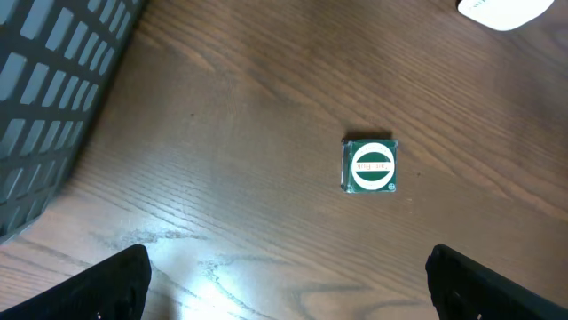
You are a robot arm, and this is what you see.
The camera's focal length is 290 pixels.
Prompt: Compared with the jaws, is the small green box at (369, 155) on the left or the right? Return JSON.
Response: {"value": "right"}

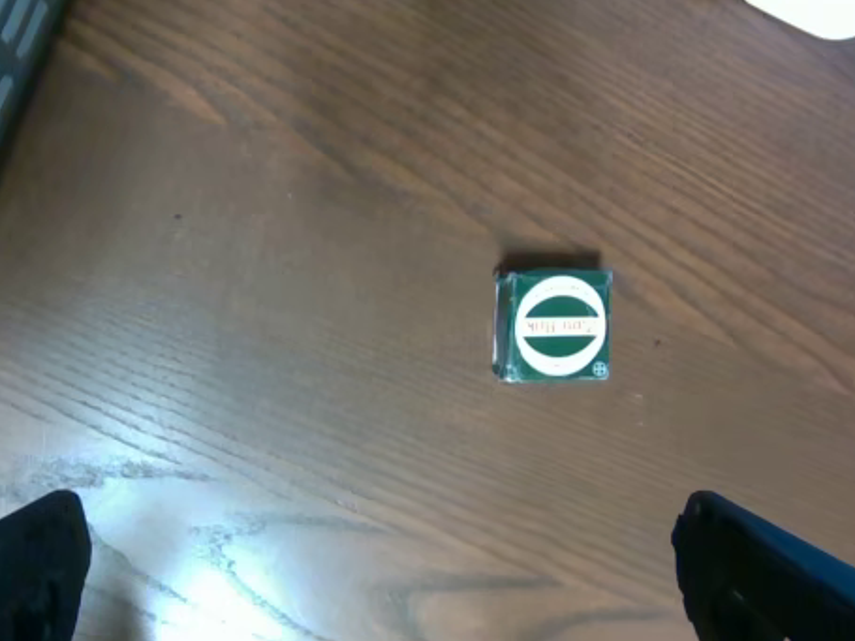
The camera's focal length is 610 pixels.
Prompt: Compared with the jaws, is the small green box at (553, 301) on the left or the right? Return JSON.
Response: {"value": "right"}

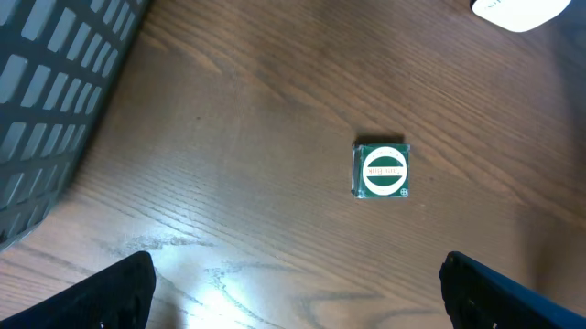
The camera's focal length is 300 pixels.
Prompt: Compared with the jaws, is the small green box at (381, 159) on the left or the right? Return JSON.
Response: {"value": "right"}

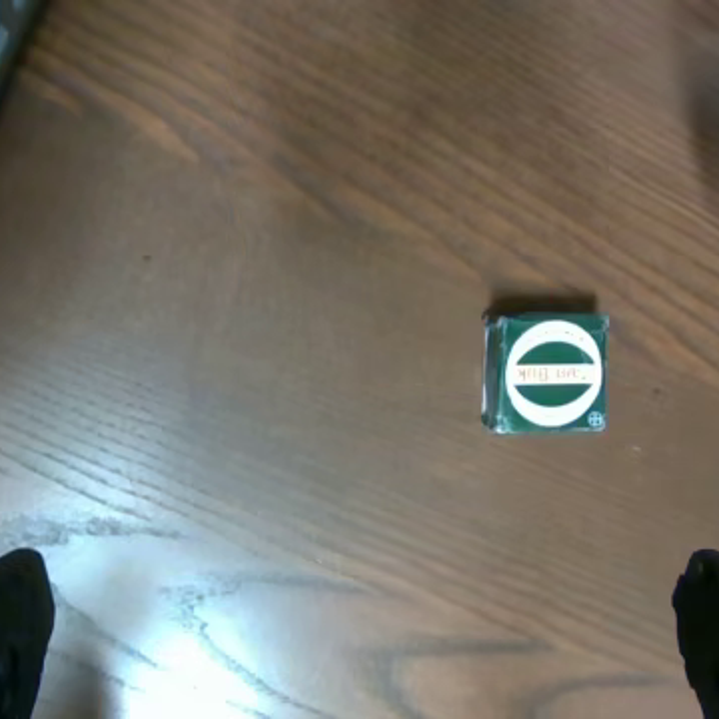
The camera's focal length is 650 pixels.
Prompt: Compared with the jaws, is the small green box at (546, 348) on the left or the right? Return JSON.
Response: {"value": "right"}

